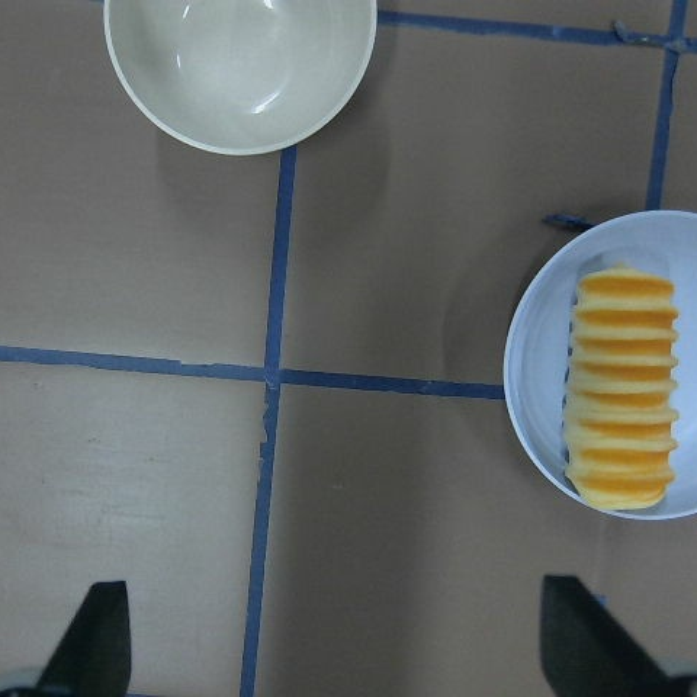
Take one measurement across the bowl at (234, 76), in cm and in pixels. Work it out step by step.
True size: about 13.5 cm
Edges: (119, 77), (360, 77)
Apparent size = 360 - 119 = 241 px
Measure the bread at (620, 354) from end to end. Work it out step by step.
True size: about 15.1 cm
Edges: (620, 266), (620, 508)
Apparent size = 508 - 266 = 242 px
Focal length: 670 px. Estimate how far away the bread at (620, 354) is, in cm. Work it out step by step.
Distance = focal length * true size / apparent size = 670 * 15.1 / 242 = 41.8 cm
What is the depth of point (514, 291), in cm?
45.5
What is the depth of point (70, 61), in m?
0.442
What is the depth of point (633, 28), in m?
0.441
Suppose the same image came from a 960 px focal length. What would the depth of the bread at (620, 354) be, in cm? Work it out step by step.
Distance = focal length * true size / apparent size = 960 * 15.1 / 242 = 59.9 cm
